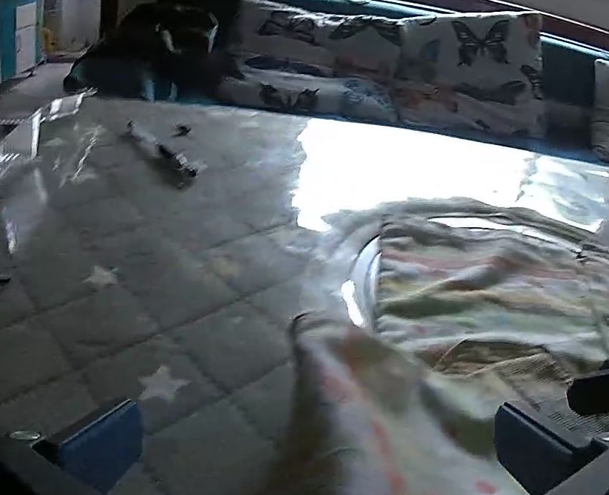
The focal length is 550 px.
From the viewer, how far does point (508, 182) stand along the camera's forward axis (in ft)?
1.74

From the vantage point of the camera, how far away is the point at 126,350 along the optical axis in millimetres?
265

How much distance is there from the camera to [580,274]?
386 mm

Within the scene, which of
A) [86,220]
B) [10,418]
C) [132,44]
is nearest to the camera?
[10,418]

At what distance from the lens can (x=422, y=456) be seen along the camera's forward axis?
0.21 metres

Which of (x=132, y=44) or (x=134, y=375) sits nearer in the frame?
(x=134, y=375)

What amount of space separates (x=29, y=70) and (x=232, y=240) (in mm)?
3588

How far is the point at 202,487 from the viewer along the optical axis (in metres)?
0.20

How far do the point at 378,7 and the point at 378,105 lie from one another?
43.5cm

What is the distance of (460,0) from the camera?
2.19 m

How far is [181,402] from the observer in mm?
240

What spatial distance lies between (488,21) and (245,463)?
1951mm

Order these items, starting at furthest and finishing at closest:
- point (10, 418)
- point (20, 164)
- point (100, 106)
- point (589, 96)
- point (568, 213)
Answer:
1. point (589, 96)
2. point (100, 106)
3. point (568, 213)
4. point (20, 164)
5. point (10, 418)

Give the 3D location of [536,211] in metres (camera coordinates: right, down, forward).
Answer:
(0.214, -0.034, 0.475)

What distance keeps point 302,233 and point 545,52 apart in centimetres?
192.0

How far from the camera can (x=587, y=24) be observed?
2.26 meters

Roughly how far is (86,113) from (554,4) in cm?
265.5

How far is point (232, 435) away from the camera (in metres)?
0.23

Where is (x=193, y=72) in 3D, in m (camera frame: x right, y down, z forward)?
(-0.315, -0.495, 1.478)

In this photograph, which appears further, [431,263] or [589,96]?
[589,96]

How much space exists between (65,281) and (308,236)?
16.8 cm

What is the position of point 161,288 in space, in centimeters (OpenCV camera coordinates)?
(-8.4, 2.3, 31.4)

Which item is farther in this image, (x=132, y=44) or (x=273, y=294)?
(x=132, y=44)
